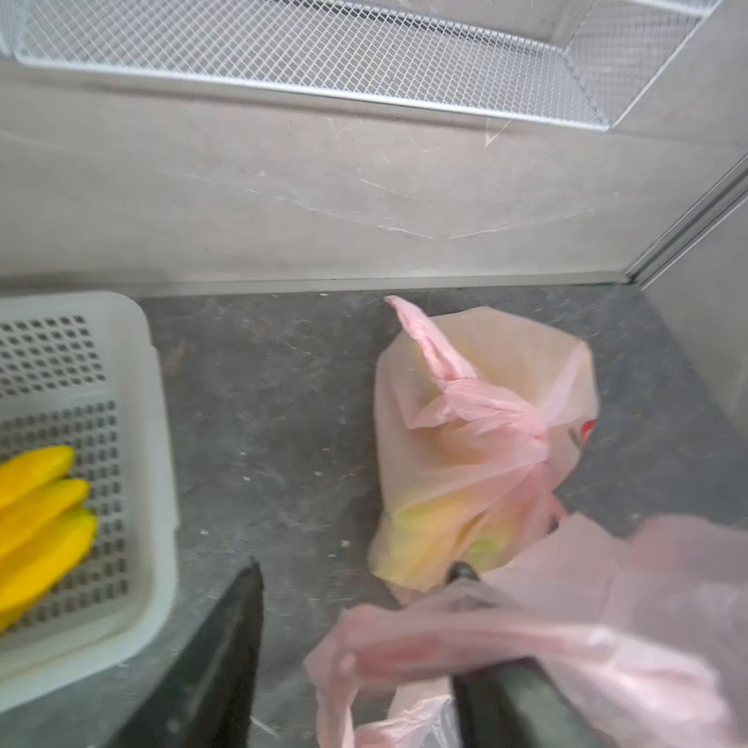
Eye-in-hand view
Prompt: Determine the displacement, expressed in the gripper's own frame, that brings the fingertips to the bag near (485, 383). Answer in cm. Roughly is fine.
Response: Right by 11 centimetres, down by 9 centimetres, forward by 24 centimetres.

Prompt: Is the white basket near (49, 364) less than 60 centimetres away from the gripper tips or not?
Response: Yes.

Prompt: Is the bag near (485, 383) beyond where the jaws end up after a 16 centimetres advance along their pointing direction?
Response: Yes.

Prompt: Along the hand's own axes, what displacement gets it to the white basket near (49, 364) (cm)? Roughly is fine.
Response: Left by 28 centimetres, down by 9 centimetres, forward by 28 centimetres.

